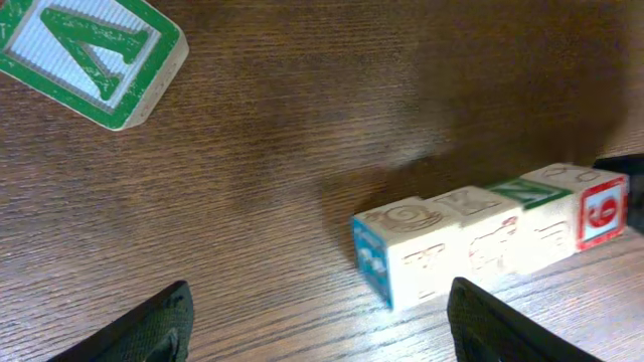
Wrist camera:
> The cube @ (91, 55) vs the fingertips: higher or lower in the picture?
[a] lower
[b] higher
[b] higher
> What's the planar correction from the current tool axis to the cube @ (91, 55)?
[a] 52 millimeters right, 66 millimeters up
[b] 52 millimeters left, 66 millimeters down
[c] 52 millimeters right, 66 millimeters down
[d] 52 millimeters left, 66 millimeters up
[d] 52 millimeters left, 66 millimeters up
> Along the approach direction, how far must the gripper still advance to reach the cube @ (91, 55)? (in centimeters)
0.8 centimeters.
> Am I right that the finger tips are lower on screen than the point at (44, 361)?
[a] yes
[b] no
[b] no
